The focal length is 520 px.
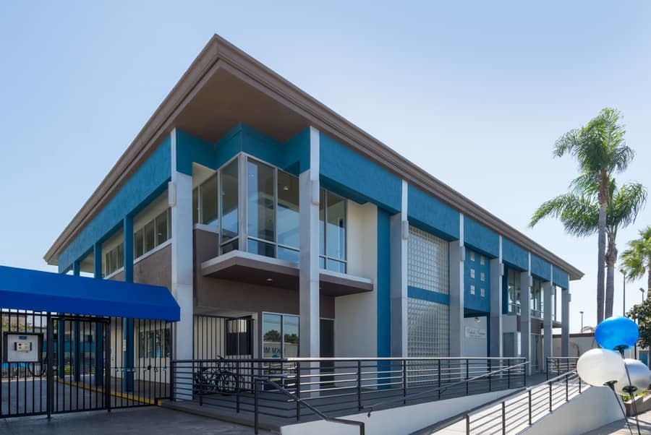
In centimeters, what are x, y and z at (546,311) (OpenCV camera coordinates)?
(1346, 571, 3158)

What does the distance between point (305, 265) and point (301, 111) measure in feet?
13.7

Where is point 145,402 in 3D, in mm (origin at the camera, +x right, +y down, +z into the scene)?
(-4584, 4713, 13219)

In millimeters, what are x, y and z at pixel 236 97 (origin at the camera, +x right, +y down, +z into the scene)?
(-2263, -3076, 13242)

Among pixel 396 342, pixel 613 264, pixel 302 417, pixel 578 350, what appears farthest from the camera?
pixel 578 350

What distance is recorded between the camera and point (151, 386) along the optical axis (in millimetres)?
17766

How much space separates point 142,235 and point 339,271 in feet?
27.3

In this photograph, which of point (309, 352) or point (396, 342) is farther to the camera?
point (396, 342)

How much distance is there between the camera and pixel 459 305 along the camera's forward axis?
21172 mm

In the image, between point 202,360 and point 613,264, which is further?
point 613,264

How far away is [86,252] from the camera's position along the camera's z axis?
24219 mm

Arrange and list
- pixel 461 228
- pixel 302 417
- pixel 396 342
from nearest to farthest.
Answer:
1. pixel 302 417
2. pixel 396 342
3. pixel 461 228

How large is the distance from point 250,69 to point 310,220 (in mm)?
4267

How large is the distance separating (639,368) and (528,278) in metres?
17.4

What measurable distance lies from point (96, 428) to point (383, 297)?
1005 centimetres

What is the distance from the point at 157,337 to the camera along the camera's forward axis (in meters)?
19.5

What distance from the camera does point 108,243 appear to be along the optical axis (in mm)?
23531

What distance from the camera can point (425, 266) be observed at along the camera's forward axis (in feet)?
66.5

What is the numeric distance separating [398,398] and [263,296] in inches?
218

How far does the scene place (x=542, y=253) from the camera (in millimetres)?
29953

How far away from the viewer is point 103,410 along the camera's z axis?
12.0 metres

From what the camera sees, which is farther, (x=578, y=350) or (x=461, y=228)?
(x=578, y=350)

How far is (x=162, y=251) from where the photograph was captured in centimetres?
1592
